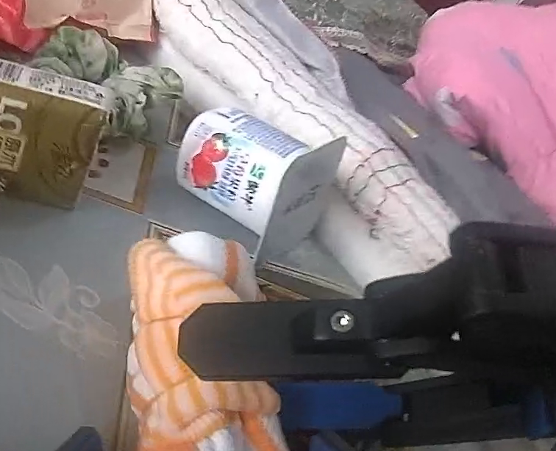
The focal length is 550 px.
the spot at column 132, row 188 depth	264 millimetres
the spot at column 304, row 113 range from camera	322 millimetres
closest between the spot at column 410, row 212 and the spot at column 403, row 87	the spot at column 410, row 212
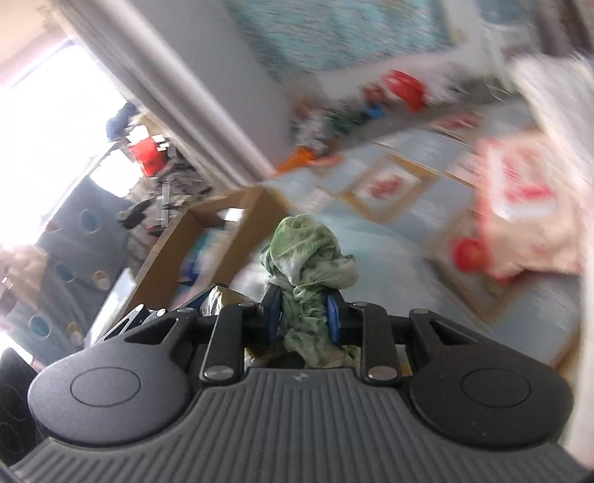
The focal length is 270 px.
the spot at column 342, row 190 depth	513 millimetres
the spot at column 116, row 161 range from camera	2258 millimetres
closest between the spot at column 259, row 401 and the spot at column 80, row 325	the spot at column 259, row 401
